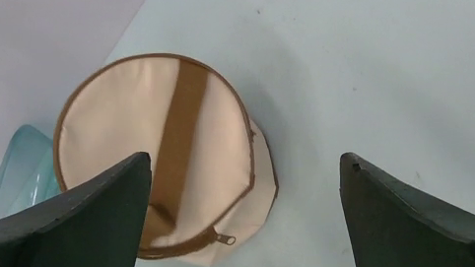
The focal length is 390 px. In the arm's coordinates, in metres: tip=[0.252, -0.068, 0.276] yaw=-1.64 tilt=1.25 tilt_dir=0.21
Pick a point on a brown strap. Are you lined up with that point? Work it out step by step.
Brown strap: at (178, 132)
Where the gripper would land if lowered vertically: (436, 190)
Error right in the image ≈ -0.178 m
Error up in the image ≈ 0.053 m
Image right, in the arm's axes = (cos(yaw), sin(yaw)) = (cos(-1.64), sin(-1.64)) = (-0.069, -0.998)
Image up, in the arm's axes = (-sin(yaw), cos(yaw)) = (0.998, -0.069)
Move = error right × image right + error up × image up = -0.178 × (-0.069, -0.998) + 0.053 × (0.998, -0.069) = (0.065, 0.174) m
Goal = tip + move = (0.252, -0.068) + (0.065, 0.174) = (0.317, 0.106) m
Distance to move = √(0.065² + 0.174²) = 0.186 m
Lined up (within 0.02 m)? 0.186 ≥ 0.02, so no
